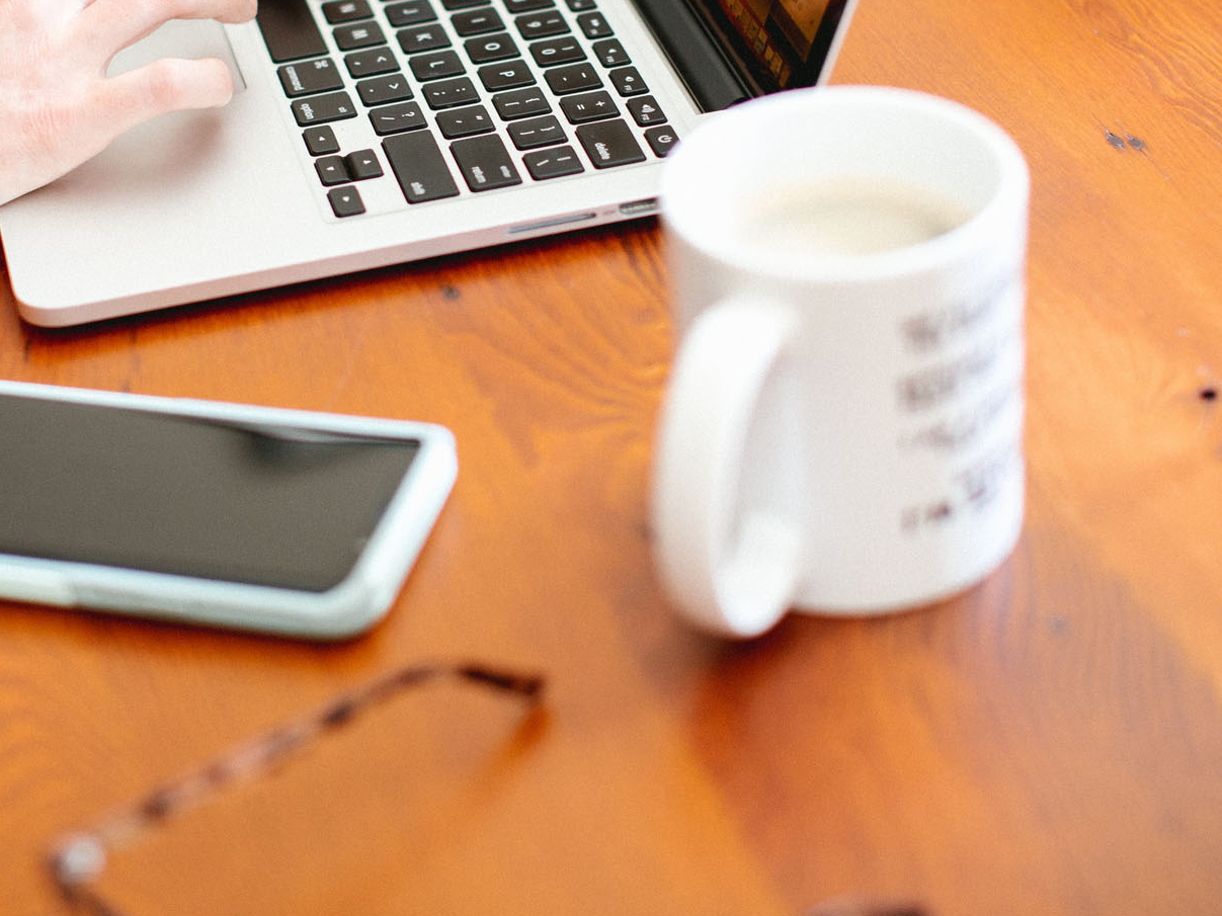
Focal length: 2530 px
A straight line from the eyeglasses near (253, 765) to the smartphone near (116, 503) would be 0.094 meters long.
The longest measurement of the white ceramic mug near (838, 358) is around 0.110 meters.
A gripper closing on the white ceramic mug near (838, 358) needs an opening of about 0.072 meters.
